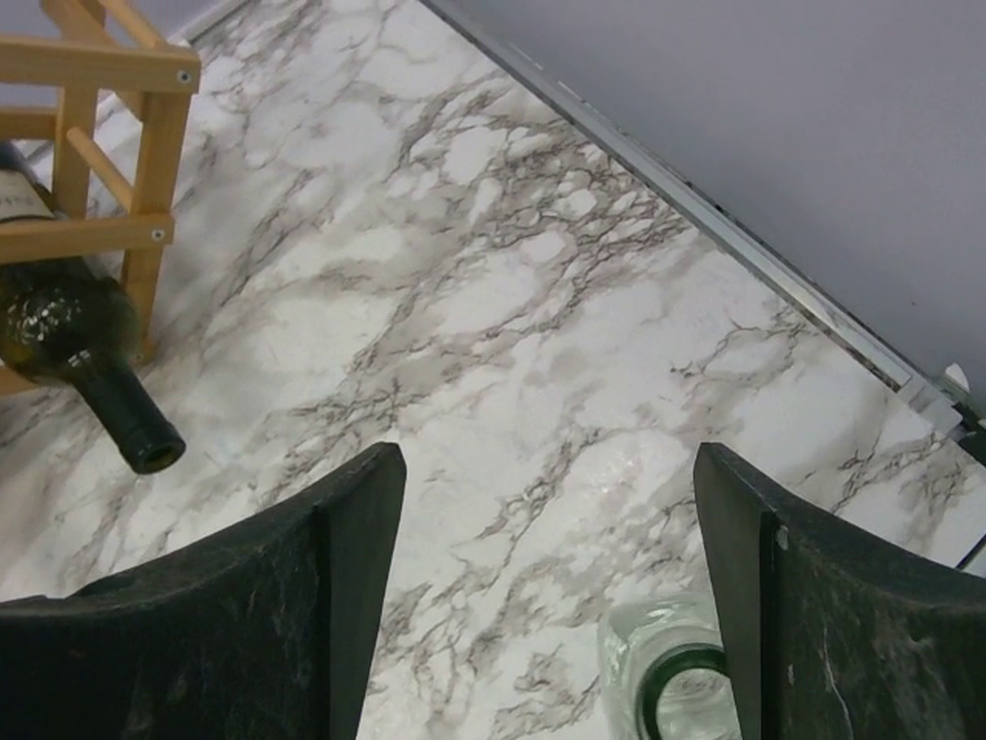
State the lateral offset of the wine rack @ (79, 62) with respect to the gripper tips.
23.7 centimeters left
How far is the wine rack beyond where the jaws currently end, along the gripper axis?
~24.4 centimeters
Current distance from fingertips to the bottle @ (51, 312)?
~37.9 centimeters
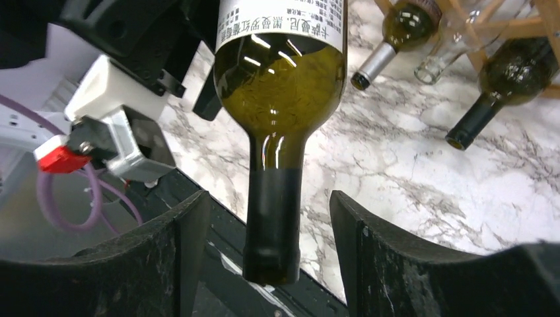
State the lateral offset of the green bottle @ (520, 69) with respect to the gripper tips.
29.1 centimeters right
How far is the green bottle @ (520, 69) beyond where the jaws currently end, along the gripper axis?
~21.8 centimeters
Current distance from fingertips to the wine rack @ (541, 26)?
~36.2 centimeters
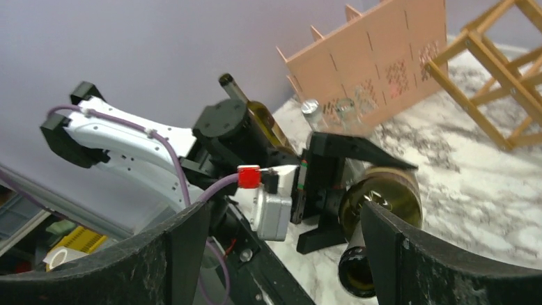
State the lateral offset of the bottle @ (386, 186) with respect to the gripper tips.
8.3 centimeters right
How far is the bottle @ (386, 186) beyond where the jaws currently end, along the gripper axis?
~7.5 centimeters
